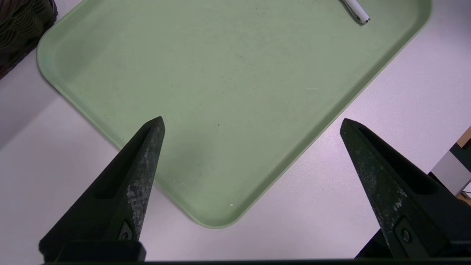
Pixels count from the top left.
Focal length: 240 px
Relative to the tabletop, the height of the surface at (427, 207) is 7.9 in.
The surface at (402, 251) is 7.5 in above the tabletop.
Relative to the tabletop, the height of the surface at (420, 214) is 7.9 in.
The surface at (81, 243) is 7.9 in above the tabletop.
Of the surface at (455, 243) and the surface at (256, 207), the surface at (455, 243) is higher.
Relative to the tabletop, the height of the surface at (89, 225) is 7.6 in.
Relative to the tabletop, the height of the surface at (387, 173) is 7.3 in.
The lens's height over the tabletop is 10.4 in.
